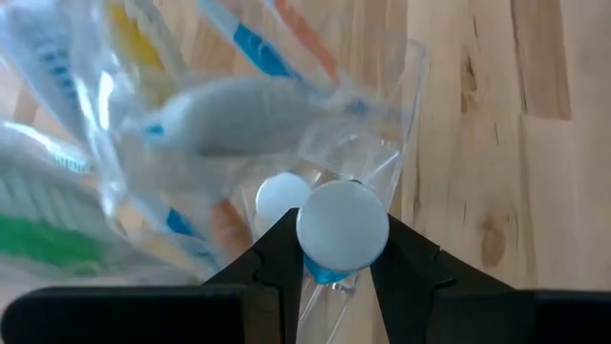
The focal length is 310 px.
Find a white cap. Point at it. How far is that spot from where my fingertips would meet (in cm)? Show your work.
Where the fingertips would meet: at (336, 228), depth ≈ 11.0 cm
White cap: at (342, 216), depth ≈ 7.8 cm
Ahead = object depth − fingertip depth = 7.8 − 11.0 = -3.2 cm
Right of the fingertips ≈ -0.1 cm
Down from the fingertips ≈ -0.9 cm
Distance = √(ahead² + right² + down²) = √((-3.2)² + (-0.1)² + (-0.9)²) = 3.3 cm
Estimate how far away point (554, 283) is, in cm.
21.0
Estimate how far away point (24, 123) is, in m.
0.216
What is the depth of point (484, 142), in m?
0.231
